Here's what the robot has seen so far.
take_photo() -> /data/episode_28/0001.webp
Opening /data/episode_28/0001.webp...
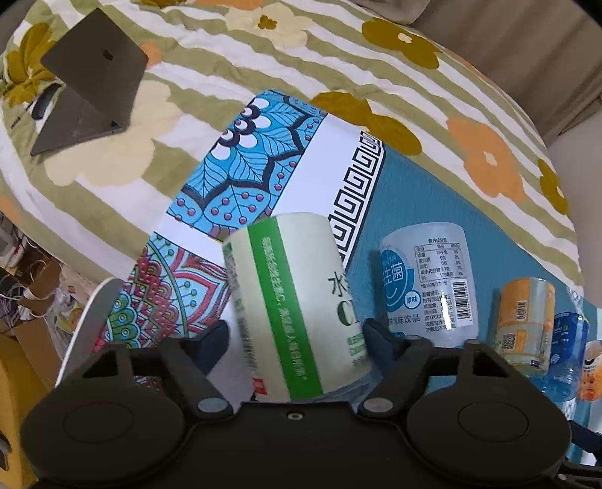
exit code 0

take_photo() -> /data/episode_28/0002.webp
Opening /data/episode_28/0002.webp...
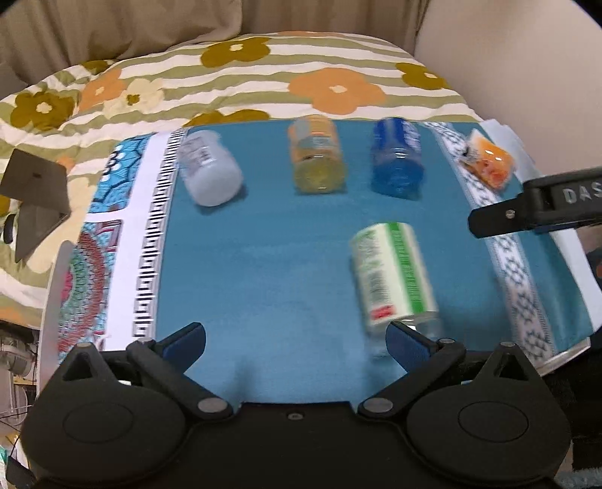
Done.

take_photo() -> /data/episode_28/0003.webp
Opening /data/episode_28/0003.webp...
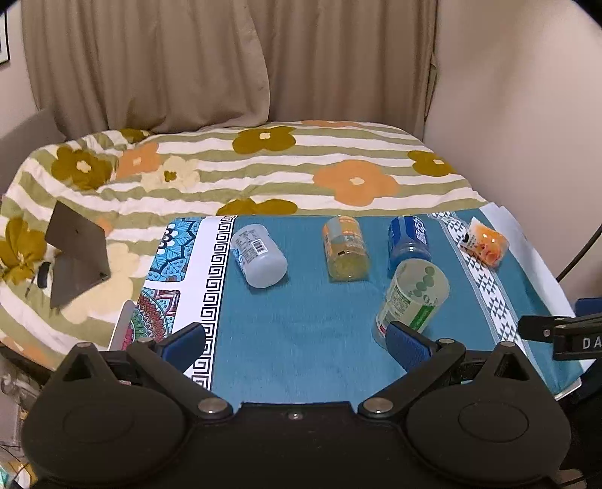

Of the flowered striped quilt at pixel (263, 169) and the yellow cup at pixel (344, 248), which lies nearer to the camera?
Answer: It's the yellow cup.
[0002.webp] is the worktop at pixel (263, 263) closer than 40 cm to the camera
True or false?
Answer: true
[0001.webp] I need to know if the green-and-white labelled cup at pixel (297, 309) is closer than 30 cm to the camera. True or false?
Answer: true
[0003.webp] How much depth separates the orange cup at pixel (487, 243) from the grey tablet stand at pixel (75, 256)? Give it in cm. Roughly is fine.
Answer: 15 cm.
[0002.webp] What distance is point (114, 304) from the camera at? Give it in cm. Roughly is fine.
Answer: I'd say 25 cm.
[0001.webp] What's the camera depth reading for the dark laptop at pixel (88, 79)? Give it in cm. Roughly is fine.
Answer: It's 29 cm away.
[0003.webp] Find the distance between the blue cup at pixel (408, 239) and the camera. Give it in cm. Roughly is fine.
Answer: Close to 37 cm.
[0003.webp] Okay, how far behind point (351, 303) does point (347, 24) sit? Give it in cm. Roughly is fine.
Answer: It's 61 cm farther away.
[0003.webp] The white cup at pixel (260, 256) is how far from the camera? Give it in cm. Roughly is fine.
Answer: That's 35 cm.
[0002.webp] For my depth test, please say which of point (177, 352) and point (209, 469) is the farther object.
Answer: I think point (177, 352).
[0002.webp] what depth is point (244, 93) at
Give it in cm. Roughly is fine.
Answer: Point (244, 93) sits about 70 cm away.
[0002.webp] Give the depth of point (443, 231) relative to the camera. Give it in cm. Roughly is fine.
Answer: 30 cm or so.
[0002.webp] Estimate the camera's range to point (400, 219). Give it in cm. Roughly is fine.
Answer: It's about 31 cm away.
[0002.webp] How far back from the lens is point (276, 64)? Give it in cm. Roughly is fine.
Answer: Its depth is about 77 cm.
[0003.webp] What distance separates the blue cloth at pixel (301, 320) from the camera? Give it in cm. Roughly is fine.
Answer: The camera is 36 cm from the blue cloth at pixel (301, 320).
